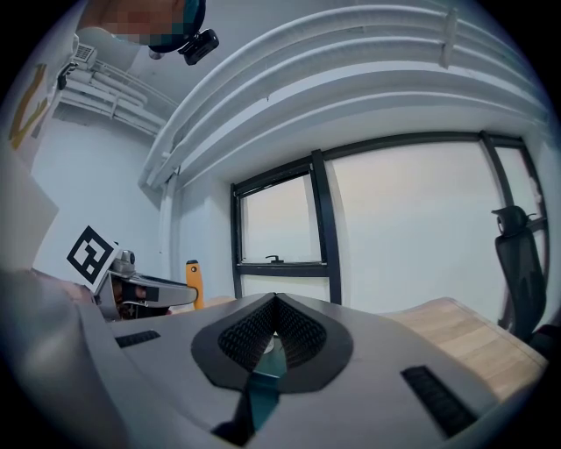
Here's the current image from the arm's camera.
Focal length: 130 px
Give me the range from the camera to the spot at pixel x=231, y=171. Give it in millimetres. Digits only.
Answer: 1064
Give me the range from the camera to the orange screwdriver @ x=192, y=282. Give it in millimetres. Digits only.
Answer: 182
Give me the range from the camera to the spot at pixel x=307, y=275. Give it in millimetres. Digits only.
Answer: 871
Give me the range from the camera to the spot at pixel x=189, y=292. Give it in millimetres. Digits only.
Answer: 168
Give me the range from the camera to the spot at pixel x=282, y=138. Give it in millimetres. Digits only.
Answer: 753
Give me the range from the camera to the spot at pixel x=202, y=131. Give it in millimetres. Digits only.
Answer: 743
